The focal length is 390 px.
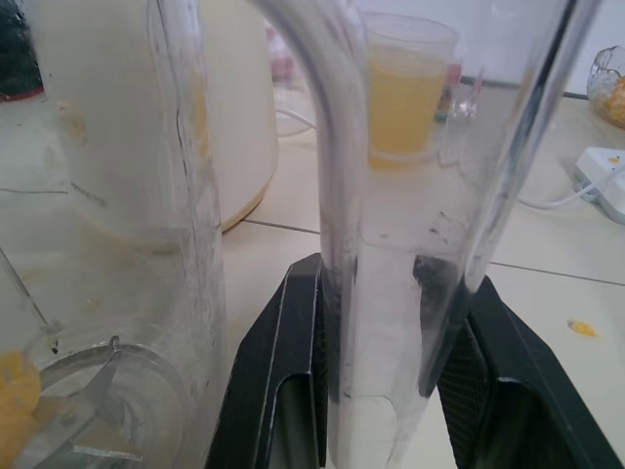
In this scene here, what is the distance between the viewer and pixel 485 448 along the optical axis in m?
0.06

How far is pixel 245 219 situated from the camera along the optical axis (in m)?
0.24

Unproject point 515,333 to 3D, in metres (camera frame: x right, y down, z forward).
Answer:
(0.035, 0.017, 0.065)

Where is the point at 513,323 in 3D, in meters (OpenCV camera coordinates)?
(0.035, 0.016, 0.067)

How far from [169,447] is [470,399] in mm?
107

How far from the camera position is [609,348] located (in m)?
0.20

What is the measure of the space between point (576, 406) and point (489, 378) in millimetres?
13

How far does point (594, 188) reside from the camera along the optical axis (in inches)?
11.77

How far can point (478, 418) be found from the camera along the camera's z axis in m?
0.06

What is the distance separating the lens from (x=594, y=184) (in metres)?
0.30

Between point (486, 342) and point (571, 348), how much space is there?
0.18 meters

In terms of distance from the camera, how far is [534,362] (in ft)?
0.20

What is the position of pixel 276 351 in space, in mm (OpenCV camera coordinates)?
(-6, 19, 63)

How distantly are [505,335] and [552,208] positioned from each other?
11.05 inches

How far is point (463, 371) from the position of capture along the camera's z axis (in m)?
0.07

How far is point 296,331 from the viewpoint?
2.54 inches
